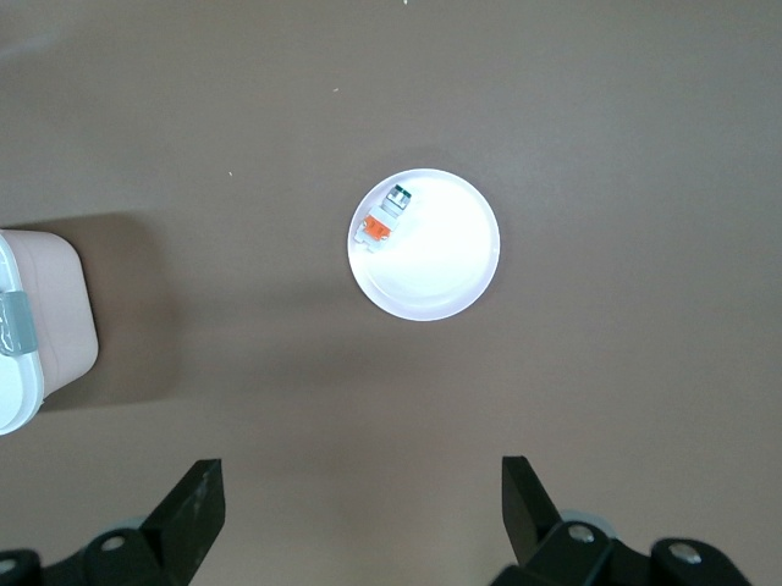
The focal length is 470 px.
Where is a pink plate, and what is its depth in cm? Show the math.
Pixel: (452, 270)
Edge pixels: (347, 245), (499, 245)
Apparent size = 499 - 347 = 152 px
Real size ≈ 18.5 cm
Distance from the camera = focal length * real size / apparent size = 470 * 18.5 / 152 = 57.2 cm
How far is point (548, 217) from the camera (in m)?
0.58
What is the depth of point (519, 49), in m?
0.55
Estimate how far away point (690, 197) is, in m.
0.56
